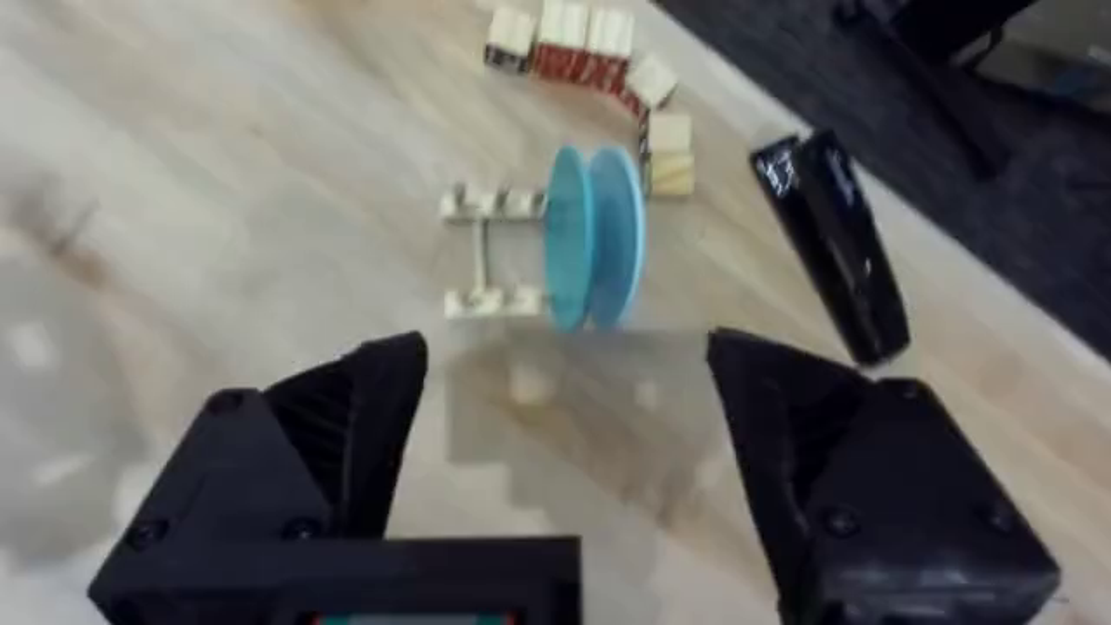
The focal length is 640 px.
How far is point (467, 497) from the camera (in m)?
0.430
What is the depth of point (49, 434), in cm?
39.9
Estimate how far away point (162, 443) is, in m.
0.408
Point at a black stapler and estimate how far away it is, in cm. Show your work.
Location: (804, 167)
Opposite edges: (805, 264), (874, 227)
Size in pixels = √((874 - 805)² + (264 - 227)²) = 78 px
Real size ≈ 5.7 cm
Depth = focal length · real size / size in pixels = 640 · 5.7 / 78 = 46.8 cm
